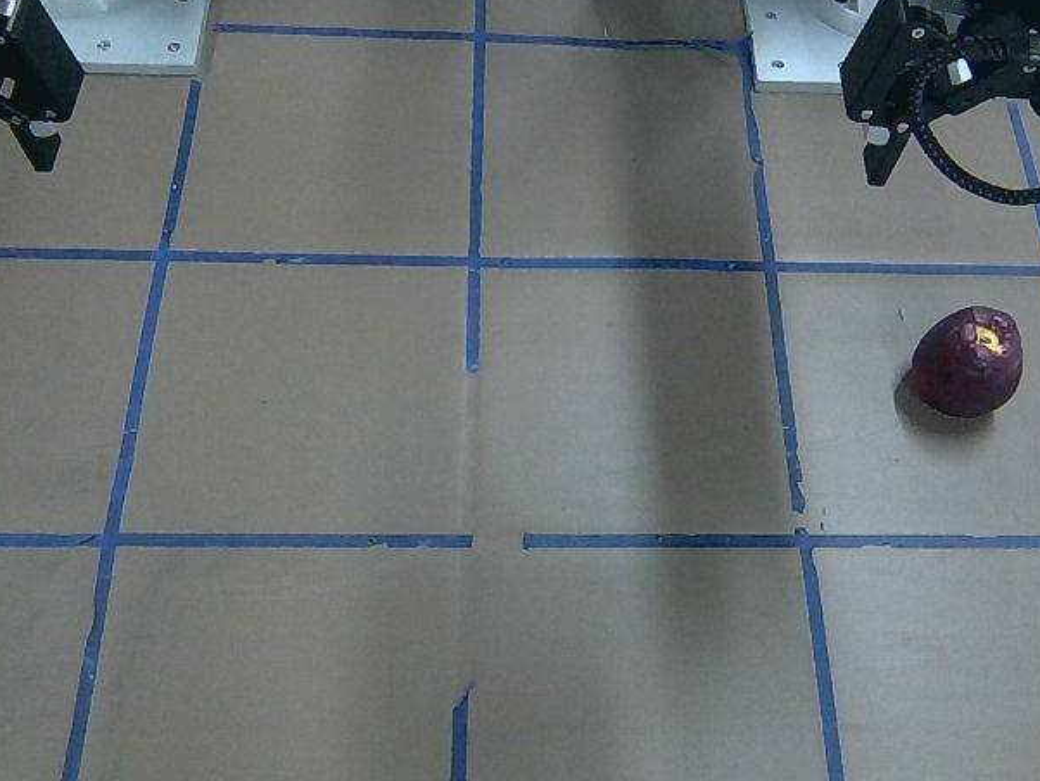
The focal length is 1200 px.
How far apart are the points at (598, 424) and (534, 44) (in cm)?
38.8
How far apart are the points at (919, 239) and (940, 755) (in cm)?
41.8
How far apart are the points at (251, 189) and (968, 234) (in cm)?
60.0
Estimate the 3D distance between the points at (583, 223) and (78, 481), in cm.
43.5
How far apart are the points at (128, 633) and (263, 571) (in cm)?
9.5
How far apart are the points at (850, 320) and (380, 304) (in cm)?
37.2
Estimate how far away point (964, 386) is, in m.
0.874
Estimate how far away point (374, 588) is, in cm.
83.4
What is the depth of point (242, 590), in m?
0.829
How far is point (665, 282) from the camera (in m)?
0.977
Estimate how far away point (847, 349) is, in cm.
94.5
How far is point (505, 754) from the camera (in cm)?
78.0
